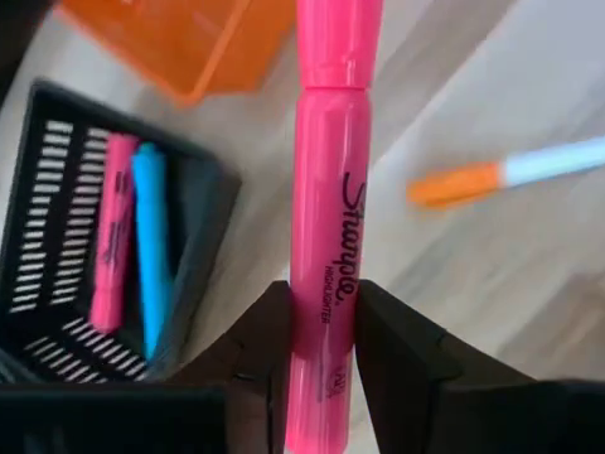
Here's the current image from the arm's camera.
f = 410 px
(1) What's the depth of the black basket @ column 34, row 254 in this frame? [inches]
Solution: 9.2 inches
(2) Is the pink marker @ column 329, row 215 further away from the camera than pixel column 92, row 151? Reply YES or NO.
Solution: NO
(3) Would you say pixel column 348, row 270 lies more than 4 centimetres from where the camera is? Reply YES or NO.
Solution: YES
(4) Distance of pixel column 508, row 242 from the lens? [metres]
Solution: 0.178 metres
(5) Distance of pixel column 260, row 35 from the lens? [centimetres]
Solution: 18.2 centimetres
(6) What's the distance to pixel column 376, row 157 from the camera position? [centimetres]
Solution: 19.3 centimetres
